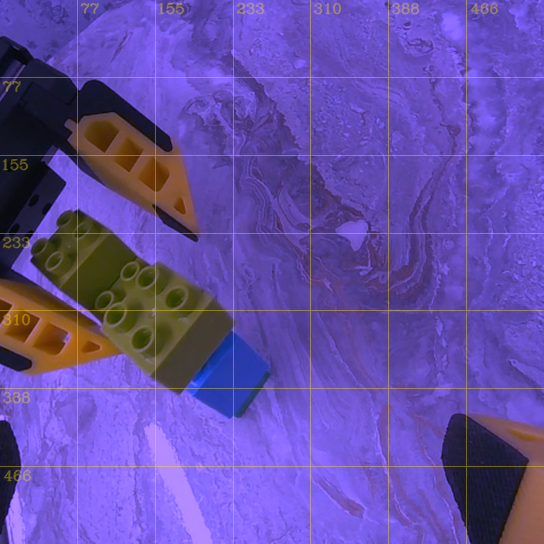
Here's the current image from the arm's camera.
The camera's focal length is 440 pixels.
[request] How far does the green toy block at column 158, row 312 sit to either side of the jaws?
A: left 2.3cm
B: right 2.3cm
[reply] A
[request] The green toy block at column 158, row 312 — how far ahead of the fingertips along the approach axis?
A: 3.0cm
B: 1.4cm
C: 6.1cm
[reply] C
